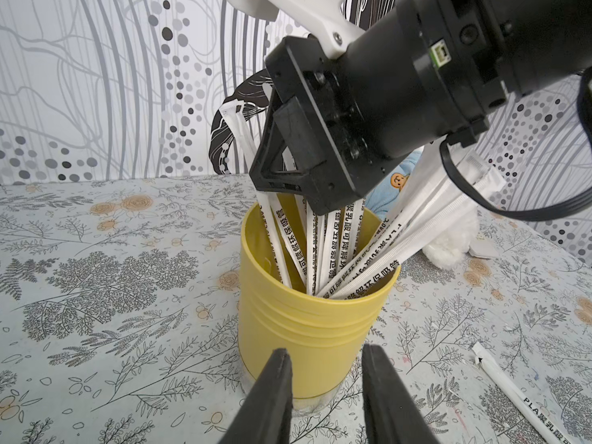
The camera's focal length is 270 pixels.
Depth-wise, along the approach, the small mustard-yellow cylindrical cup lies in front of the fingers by two inches.
